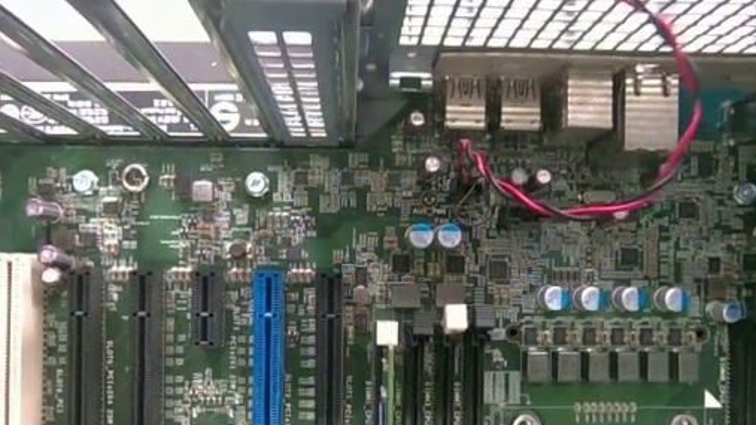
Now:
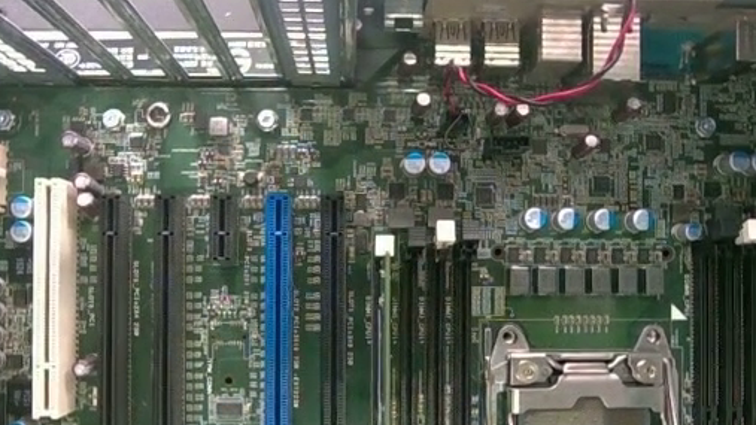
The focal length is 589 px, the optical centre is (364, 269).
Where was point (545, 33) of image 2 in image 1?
[570, 96]
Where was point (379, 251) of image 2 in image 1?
[381, 337]
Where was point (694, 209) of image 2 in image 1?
[731, 284]
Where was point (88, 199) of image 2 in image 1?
[55, 275]
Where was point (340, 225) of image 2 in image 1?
[338, 305]
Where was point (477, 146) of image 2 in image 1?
[492, 214]
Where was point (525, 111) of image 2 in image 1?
[546, 178]
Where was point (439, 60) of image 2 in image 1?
[450, 122]
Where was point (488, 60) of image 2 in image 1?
[505, 122]
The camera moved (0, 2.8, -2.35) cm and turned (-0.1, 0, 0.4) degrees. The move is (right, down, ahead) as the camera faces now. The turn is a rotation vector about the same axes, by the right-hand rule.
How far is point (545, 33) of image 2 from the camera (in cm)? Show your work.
Same point in image 1: (570, 96)
Lens distortion: small
Corrected for the turn = (570, 96) rotated by (0.1, 0, -0.4) degrees = (569, 93)
Parallax in y = 93 − 33 = 60 px
Pixels from centre = 93 − 269 = -176 px
Depth = (focal length × move down − pixels from centre × move ahead) / parallax = (589 × 2.8 − (-176) × (-2.35)) / 60 = (1649.2 − 413.6) / 60 = 1235.6 / 60 = 20.6 cm
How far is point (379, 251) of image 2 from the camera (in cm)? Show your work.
Same point in image 1: (381, 337)
Lens distortion: small
Corrected for the turn = (381, 337) rotated by (0.1, 0, -0.4) degrees = (381, 336)
Parallax in y = 336 − 251 = 85 px
Pixels from centre = 336 − 269 = 67 px
Depth = (focal length × move down − pixels from centre × move ahead) / parallax = (589 × 2.8 − 67 × (-2.35)) / 85 = (1649.2 − (-157.45)) / 85 = 1806.65 / 85 = 21.3 cm
